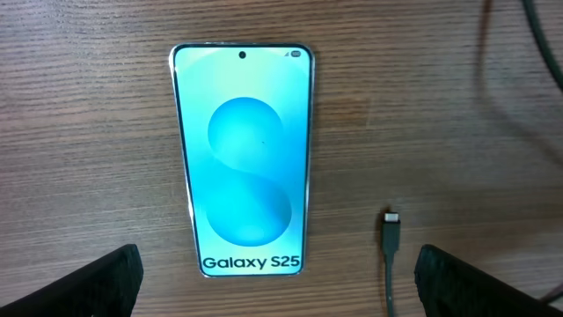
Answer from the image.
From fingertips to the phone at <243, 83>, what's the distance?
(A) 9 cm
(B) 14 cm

A

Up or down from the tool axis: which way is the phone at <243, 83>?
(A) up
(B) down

A

